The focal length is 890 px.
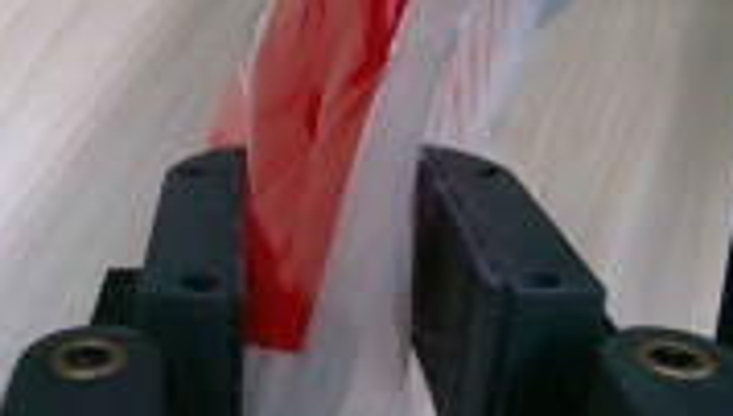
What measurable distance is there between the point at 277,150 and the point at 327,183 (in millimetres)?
10

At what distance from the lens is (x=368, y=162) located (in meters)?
0.097

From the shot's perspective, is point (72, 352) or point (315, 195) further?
point (315, 195)

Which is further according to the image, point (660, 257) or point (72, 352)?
point (660, 257)

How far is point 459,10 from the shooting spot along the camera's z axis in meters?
0.100

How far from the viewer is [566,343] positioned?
8.4 cm

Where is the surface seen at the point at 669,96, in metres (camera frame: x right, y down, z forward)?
(0.121, -0.045, 0.376)

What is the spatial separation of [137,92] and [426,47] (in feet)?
0.736

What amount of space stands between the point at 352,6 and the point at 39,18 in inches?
9.57

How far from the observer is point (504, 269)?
8.5 cm

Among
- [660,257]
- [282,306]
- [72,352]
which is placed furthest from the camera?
[660,257]

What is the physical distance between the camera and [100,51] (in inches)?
12.23

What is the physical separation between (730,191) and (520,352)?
0.984 ft

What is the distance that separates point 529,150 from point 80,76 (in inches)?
6.48

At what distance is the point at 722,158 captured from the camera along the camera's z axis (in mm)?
366

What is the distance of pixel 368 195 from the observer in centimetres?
9.7

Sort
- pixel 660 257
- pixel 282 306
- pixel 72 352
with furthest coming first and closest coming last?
pixel 660 257
pixel 282 306
pixel 72 352

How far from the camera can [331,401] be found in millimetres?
97

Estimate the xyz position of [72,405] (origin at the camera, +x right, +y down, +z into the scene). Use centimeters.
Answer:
(-2.3, 1.5, 6.7)

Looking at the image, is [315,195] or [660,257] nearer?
[315,195]

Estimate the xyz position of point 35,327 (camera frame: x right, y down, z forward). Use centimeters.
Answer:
(-9.6, 3.5, 24.9)

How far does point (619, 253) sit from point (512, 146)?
0.177 feet

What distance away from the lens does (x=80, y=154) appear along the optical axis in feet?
0.935
